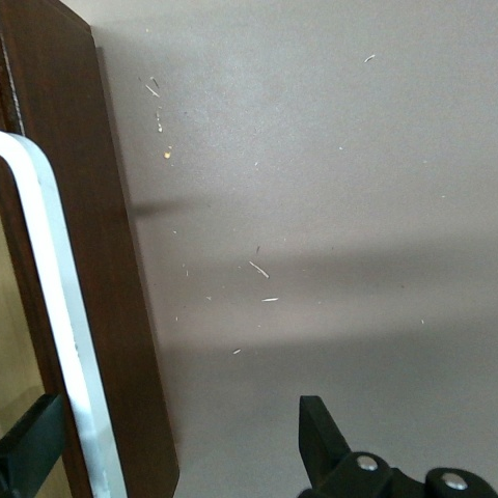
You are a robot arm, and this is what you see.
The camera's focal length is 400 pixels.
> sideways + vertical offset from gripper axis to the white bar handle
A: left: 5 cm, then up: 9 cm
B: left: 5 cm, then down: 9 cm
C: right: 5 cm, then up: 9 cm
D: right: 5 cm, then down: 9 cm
A: left: 5 cm, then up: 9 cm
